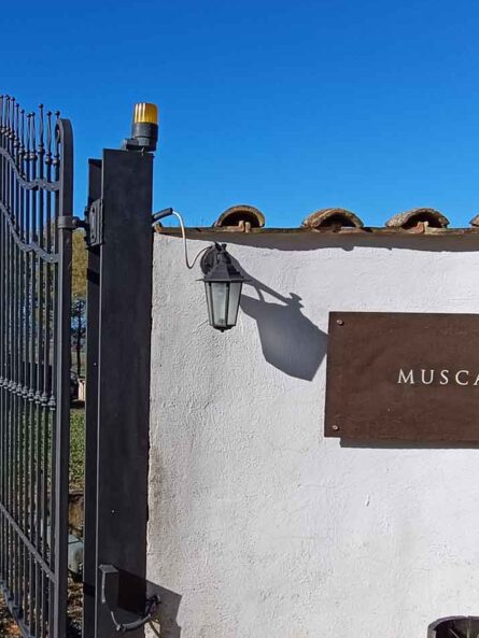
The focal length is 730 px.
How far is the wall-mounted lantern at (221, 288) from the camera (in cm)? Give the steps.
Edge pixels: (216, 243), (231, 329)
Actual span ≈ 37.9 cm
Span in the image = √((231 - 216)² + (329 - 243)²) = 87 px
Depth = focal length · actual span / span in the image = 730 · 37.9 / 87 = 318.0 cm
